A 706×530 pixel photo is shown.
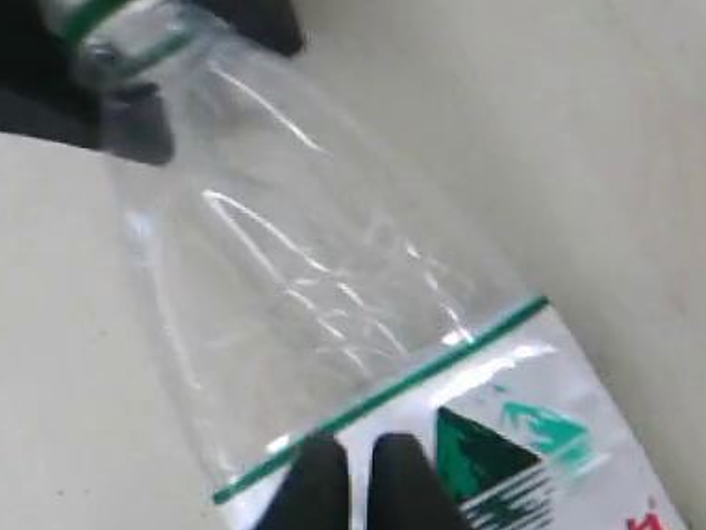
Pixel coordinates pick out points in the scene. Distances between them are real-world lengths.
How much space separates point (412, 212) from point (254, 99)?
1.63 inches

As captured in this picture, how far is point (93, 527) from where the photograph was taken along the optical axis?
25.0 centimetres

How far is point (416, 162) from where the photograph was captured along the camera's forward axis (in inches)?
7.51

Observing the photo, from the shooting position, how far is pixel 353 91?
0.19 m

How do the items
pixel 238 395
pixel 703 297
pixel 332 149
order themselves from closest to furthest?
pixel 703 297, pixel 332 149, pixel 238 395

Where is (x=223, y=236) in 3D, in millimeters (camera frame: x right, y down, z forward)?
(-30, -7, 212)

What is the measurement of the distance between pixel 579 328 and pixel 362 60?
0.234ft

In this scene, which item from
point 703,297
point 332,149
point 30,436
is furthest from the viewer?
point 30,436

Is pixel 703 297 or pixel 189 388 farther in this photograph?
pixel 189 388

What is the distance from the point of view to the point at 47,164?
0.766 ft

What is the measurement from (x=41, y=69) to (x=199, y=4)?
32 mm

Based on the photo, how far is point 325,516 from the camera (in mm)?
94

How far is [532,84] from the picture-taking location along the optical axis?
178mm

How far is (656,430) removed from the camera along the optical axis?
0.18 metres

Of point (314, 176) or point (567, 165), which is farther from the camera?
point (314, 176)

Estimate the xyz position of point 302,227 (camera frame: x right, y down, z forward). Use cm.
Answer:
(-1.1, -0.8, 20.2)

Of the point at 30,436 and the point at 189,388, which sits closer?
the point at 189,388

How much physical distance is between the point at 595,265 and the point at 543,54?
0.139 ft

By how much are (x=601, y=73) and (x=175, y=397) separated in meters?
0.13

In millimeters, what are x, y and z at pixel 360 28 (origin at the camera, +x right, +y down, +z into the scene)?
(2, -49, 190)

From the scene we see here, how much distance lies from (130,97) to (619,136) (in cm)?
9.4

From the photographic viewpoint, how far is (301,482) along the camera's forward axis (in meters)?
0.10

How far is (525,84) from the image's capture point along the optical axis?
0.585ft
